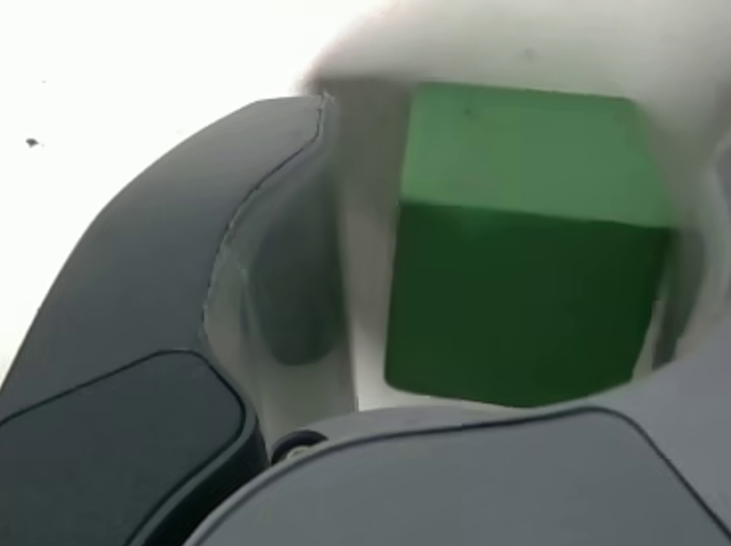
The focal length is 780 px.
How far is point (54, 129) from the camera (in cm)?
16.5
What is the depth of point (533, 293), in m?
0.12
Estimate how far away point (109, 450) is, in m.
0.07
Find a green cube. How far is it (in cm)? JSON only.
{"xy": [522, 236], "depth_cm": 11.3}
